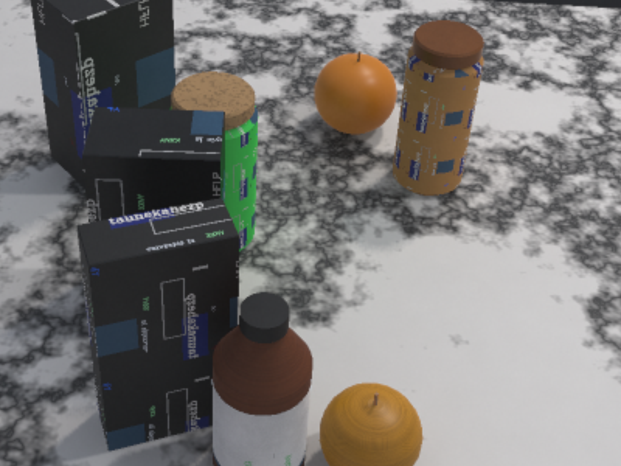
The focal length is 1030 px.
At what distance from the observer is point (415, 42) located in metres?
0.854

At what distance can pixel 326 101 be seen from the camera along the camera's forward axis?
966mm

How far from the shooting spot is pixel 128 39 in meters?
0.844

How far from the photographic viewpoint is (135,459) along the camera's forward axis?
2.323 ft

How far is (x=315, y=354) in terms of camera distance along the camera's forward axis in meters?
0.788

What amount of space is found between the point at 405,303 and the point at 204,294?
0.240m

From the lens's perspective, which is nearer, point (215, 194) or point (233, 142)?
point (215, 194)

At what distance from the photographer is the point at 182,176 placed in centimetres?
71.2

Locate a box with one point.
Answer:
(159, 316)

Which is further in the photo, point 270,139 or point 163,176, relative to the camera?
point 270,139

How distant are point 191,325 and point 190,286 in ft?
0.114

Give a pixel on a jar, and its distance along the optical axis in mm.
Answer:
(438, 106), 868 mm

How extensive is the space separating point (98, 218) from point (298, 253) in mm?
198

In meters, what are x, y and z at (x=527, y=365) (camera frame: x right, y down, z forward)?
(0.164, 0.100, 0.793)

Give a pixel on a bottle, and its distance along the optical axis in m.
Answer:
(261, 401), 0.623 m

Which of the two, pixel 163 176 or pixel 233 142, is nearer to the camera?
pixel 163 176

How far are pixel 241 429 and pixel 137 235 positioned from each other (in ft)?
0.452

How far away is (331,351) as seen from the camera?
31.17 inches

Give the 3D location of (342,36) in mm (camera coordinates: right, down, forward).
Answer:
(36, -219, 1143)

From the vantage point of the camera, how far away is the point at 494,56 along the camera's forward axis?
3.697 feet
